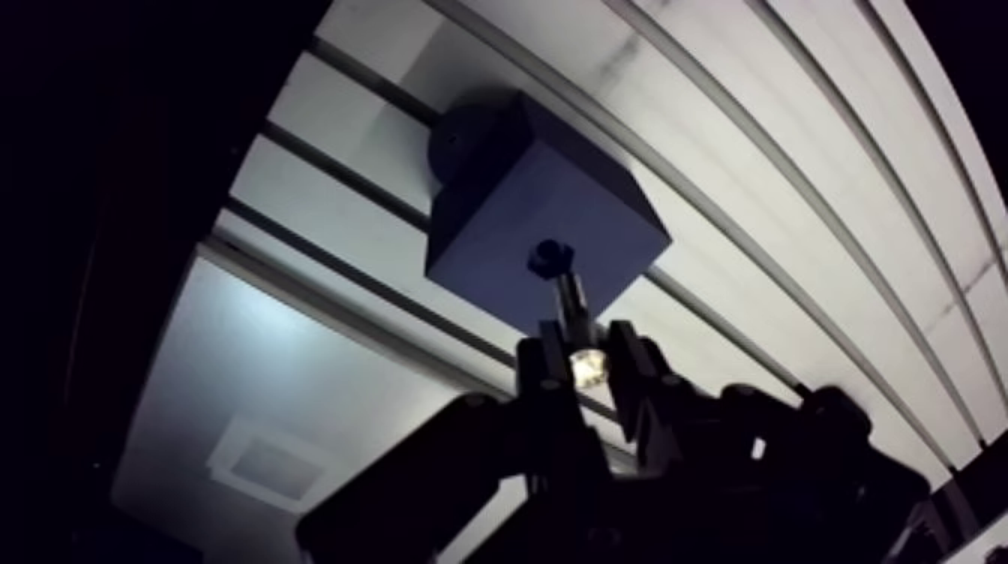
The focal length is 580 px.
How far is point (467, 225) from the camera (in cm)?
22.4
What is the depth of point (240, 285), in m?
0.31
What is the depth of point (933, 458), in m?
0.48
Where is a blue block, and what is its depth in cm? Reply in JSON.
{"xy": [537, 188], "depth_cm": 21.6}
